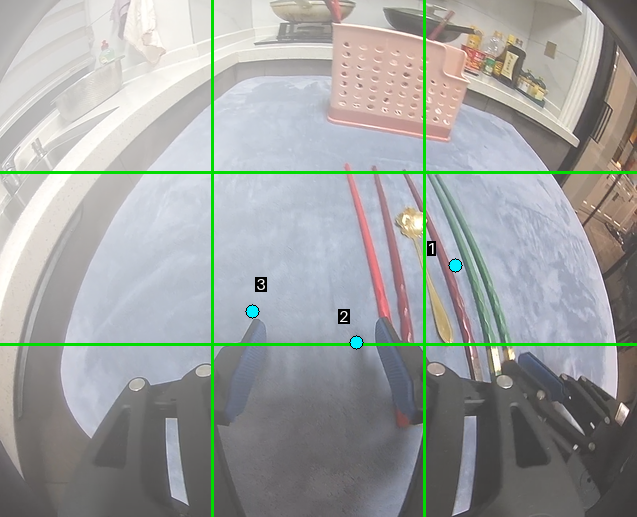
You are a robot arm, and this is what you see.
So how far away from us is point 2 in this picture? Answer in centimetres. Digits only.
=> 15.2
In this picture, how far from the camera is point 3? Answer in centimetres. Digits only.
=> 16.1
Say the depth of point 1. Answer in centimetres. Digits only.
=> 18.5
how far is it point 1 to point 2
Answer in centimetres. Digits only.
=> 10.9
